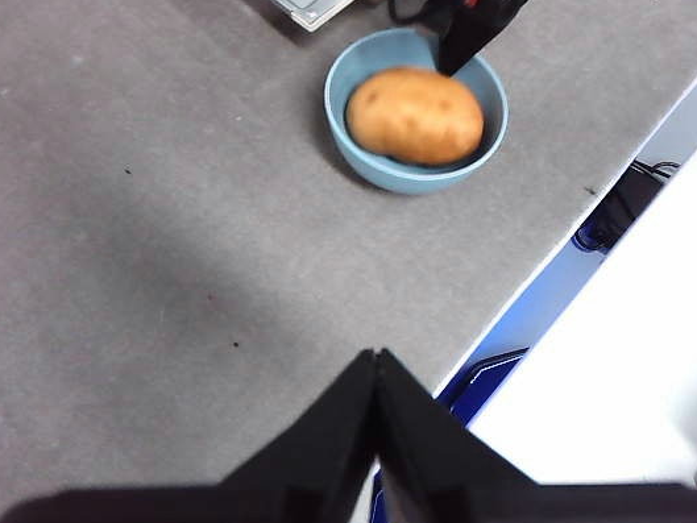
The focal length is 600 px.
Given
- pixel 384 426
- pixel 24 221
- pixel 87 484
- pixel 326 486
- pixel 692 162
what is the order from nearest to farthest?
pixel 326 486
pixel 384 426
pixel 87 484
pixel 24 221
pixel 692 162

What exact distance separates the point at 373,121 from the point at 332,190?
57 mm

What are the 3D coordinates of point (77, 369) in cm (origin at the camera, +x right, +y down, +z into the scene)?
(-16.3, 6.5, 37.1)

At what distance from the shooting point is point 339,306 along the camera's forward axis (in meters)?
0.391

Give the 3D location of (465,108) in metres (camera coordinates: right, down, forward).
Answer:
(0.079, -0.103, 0.398)

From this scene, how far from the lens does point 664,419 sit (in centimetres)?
36.7

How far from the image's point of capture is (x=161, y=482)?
351 millimetres

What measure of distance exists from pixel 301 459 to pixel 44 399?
33.2 centimetres

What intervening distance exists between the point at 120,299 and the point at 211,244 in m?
0.066

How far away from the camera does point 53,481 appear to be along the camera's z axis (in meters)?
0.349

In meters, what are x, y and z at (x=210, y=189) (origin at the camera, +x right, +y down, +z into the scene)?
(-0.095, -0.050, 0.417)

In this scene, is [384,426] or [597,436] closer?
[384,426]

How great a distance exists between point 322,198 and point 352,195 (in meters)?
0.021

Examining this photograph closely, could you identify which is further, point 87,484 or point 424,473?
point 87,484

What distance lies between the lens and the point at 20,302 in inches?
15.16

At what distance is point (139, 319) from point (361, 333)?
0.140 meters

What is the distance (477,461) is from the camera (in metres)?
0.083

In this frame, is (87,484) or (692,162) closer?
(87,484)

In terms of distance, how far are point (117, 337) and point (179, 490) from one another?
13.59 inches

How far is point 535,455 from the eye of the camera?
0.360m

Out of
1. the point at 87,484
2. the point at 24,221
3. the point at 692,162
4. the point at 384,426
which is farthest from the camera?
the point at 692,162

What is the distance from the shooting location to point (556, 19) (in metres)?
0.482

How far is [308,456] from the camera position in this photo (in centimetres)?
8.6
